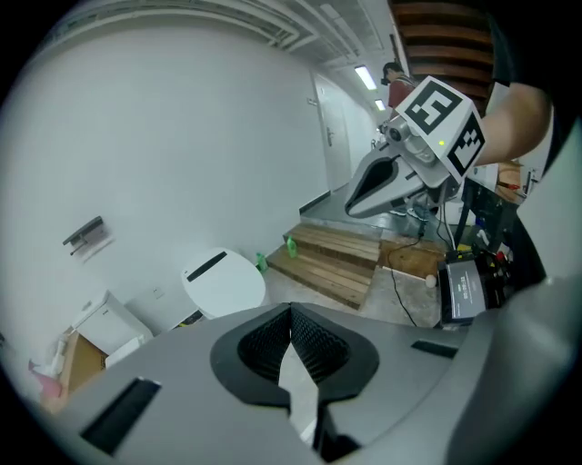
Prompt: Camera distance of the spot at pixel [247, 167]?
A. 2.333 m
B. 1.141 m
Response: B.

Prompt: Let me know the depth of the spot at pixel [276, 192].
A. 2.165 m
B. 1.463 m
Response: B.

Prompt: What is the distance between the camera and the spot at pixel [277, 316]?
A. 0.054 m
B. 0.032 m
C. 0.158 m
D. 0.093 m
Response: D.

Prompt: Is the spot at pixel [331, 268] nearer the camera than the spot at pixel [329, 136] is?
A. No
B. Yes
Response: B.

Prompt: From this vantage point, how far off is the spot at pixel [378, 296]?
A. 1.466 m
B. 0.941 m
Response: B.

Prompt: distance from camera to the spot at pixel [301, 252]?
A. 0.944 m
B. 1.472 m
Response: B.

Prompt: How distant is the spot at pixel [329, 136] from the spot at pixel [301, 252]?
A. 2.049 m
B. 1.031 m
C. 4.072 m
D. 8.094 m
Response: A.

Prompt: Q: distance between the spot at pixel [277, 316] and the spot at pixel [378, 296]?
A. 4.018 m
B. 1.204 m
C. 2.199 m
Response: B.

